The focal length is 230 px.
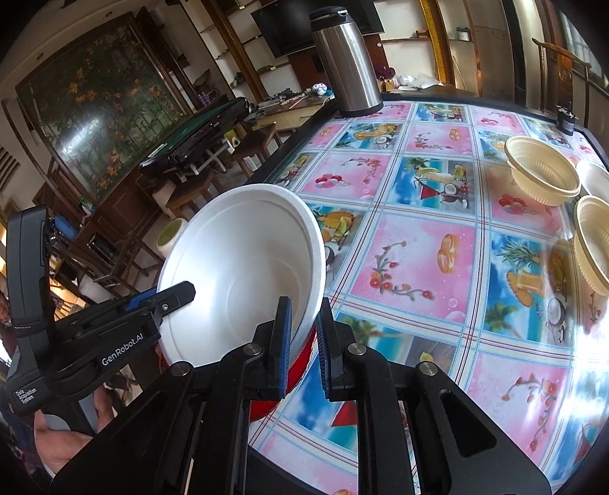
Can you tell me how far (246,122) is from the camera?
1772 mm

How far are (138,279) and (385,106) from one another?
225.6cm

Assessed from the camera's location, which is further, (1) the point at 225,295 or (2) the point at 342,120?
(2) the point at 342,120

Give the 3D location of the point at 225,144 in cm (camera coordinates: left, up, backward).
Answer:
(69.6, 96.3, -192.6)

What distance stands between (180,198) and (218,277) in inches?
58.80

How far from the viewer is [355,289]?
0.249 m

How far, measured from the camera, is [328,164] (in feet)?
1.367

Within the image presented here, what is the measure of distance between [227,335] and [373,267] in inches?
6.72

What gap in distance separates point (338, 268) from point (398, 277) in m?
0.072

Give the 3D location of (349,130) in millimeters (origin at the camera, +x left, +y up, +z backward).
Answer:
(-110, 274, -486)

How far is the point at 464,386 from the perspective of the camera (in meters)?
0.142

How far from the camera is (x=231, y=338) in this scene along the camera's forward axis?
0.175 m

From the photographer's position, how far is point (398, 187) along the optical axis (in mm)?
318

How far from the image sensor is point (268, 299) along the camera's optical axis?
0.594ft

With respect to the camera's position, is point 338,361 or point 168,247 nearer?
point 338,361

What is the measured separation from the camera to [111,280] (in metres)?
1.271

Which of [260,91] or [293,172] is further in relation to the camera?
[260,91]

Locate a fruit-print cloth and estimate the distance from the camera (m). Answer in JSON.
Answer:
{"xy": [419, 263], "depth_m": 0.236}
